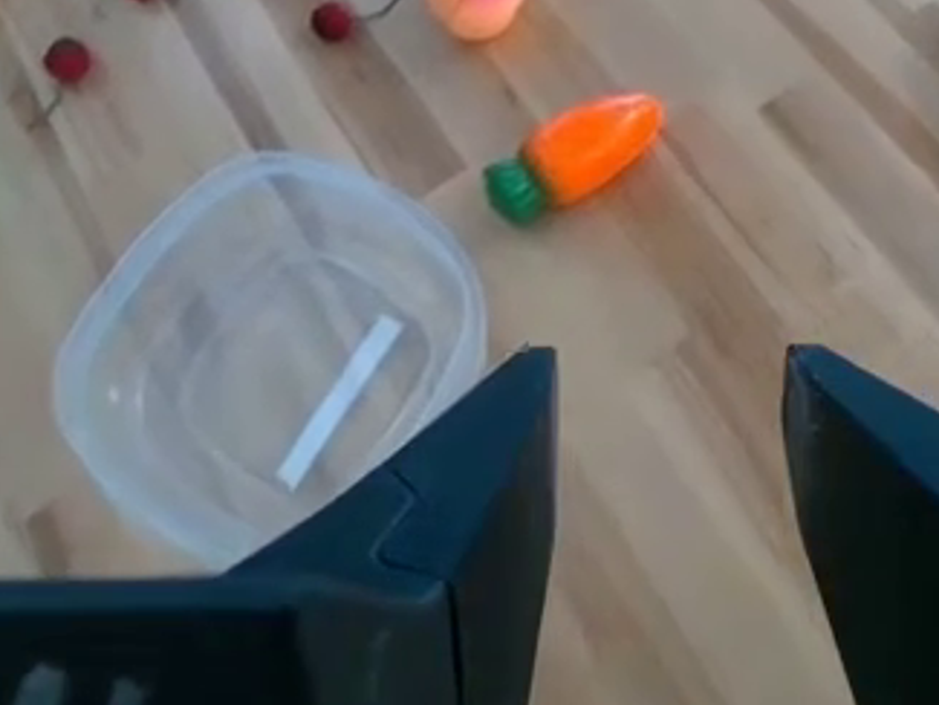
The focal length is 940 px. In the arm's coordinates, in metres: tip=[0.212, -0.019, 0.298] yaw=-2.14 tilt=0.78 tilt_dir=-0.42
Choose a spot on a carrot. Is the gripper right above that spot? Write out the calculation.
Carrot: pixel (590, 140)
Where the gripper would land: (722, 569)
Gap right in the picture ≈ -0.052 m
Gap up in the picture ≈ 0.191 m
Picture right, in the arm's axes = (cos(yaw), sin(yaw)) = (cos(-2.14), sin(-2.14)) = (-0.539, -0.842)
Picture up, in the arm's axes = (-sin(yaw), cos(yaw)) = (0.842, -0.539)
Move = gap right · picture right + gap up · picture up = -0.052 · (-0.539, -0.842) + 0.191 · (0.842, -0.539) = (0.189, -0.059) m
Target = tip + move = (0.212, -0.019) + (0.189, -0.059) = (0.401, -0.078) m
Distance to move = √(0.189² + (-0.059)²) = 0.198 m
Lined up (within 0.02 m)? 0.198 ≥ 0.02, so no
